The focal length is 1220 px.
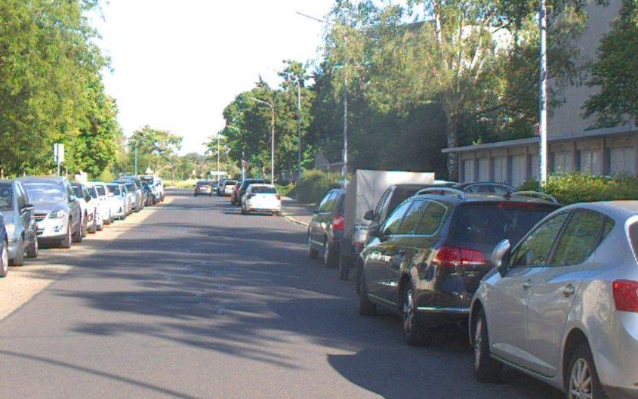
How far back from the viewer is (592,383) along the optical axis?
7682 mm

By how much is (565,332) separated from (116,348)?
4.51m

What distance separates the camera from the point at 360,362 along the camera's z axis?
35.0 feet

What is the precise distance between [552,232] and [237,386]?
2.55 m

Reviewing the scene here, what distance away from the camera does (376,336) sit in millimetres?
12526

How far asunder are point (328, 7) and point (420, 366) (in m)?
52.5

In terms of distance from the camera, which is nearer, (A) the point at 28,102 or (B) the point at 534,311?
(B) the point at 534,311

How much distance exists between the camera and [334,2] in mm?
62155

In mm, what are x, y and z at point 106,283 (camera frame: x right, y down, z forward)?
(-3174, 1203, 18100)

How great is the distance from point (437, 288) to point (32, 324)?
14.9ft

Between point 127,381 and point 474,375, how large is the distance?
2873mm

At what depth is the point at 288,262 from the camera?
2314 centimetres

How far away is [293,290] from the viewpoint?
17408 mm

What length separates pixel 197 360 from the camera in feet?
33.9

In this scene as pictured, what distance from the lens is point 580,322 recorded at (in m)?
7.82

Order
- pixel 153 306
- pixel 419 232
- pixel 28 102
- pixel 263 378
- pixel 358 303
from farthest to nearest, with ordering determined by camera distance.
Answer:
1. pixel 28 102
2. pixel 358 303
3. pixel 153 306
4. pixel 419 232
5. pixel 263 378

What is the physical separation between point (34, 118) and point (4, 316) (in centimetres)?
5045

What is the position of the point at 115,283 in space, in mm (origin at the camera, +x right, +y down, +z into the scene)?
(-3036, 1196, 18001)

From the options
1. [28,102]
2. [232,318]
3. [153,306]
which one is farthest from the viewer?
[28,102]

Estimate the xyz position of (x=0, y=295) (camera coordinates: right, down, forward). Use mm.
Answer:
(-4409, 1269, 16591)

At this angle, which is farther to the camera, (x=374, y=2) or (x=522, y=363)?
(x=374, y=2)

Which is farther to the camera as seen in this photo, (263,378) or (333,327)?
(333,327)

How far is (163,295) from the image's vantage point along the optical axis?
52.8 feet
